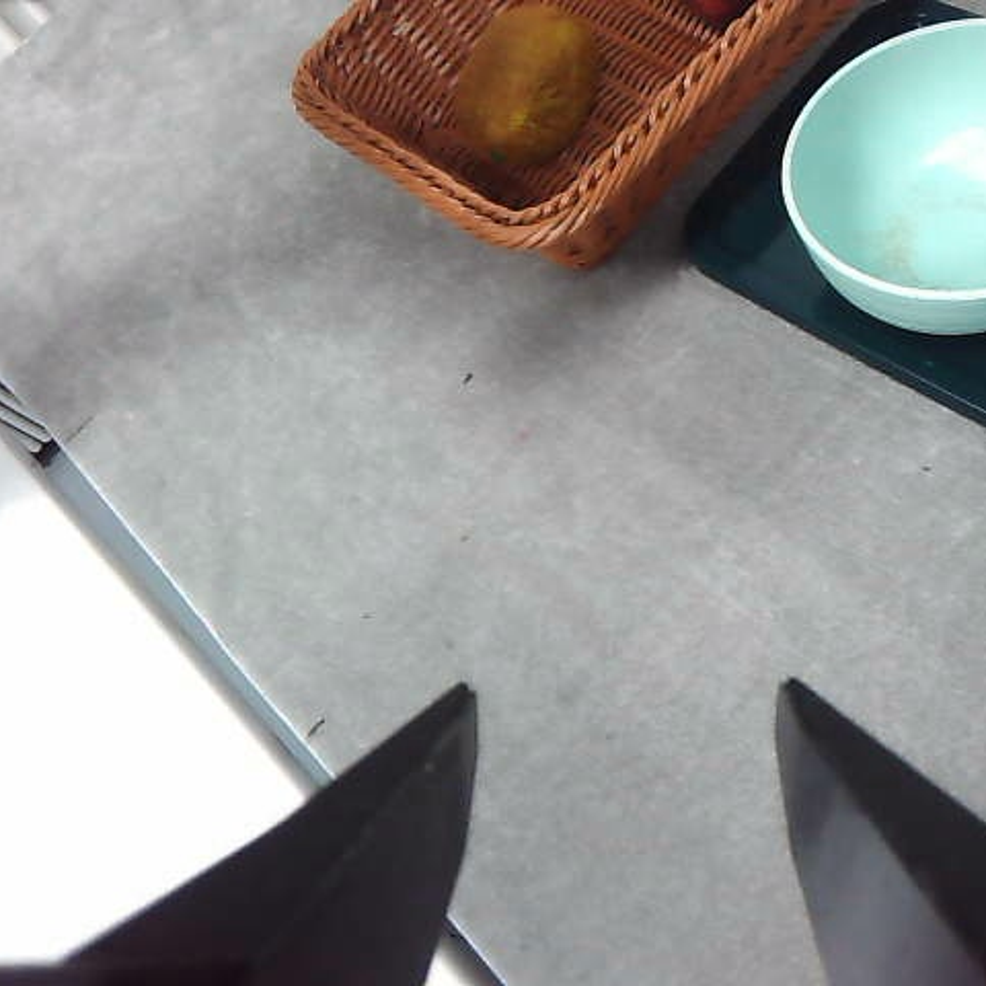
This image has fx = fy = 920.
The yellow-brown fruit at (528, 79) lies ahead of the gripper tips, along the gripper axis, by 33.4 centimetres.
I need to move sideways to line up with the yellow-brown fruit at (528, 79), and the move is 4.0 centimetres to the left.
